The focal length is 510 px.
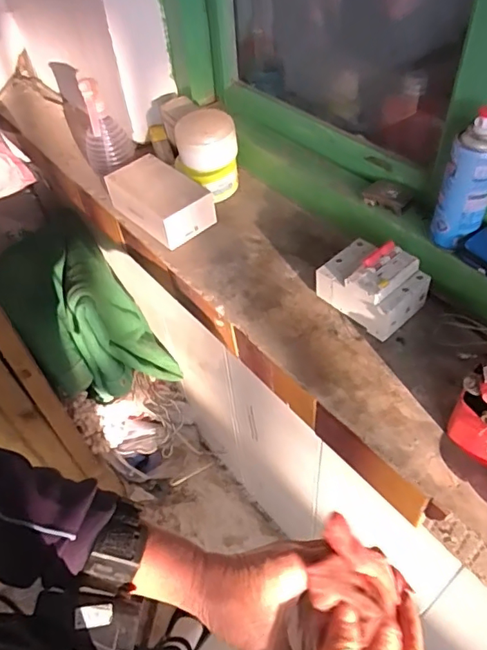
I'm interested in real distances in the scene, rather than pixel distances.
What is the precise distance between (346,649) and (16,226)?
1217mm

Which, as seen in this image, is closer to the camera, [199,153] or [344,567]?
[344,567]

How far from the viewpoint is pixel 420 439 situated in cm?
51.6

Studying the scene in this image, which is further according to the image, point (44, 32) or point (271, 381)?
point (44, 32)

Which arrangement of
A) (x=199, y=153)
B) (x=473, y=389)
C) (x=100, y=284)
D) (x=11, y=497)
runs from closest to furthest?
1. (x=11, y=497)
2. (x=473, y=389)
3. (x=199, y=153)
4. (x=100, y=284)

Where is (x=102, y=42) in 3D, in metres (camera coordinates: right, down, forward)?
(-0.317, -0.634, 1.138)

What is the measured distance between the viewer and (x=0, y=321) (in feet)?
2.85

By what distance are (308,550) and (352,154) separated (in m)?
0.52

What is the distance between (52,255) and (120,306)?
0.21 m

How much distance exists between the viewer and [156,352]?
1.22 m

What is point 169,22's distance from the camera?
856mm

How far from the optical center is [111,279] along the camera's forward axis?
1.13 metres

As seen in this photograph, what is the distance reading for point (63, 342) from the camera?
1.10 meters

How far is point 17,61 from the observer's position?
1215 millimetres

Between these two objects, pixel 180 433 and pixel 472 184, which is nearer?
pixel 472 184

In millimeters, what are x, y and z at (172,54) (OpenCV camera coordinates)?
(-127, -481, 902)

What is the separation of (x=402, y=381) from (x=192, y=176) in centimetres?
44.1

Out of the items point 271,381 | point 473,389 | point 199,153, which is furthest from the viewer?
point 199,153

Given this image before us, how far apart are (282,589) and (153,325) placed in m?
1.04

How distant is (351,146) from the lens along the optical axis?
704 millimetres

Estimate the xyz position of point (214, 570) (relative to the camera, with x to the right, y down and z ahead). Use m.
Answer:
(-0.021, 0.177, 0.365)

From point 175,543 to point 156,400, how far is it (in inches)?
38.76

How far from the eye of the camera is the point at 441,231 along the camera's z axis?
57.6 cm
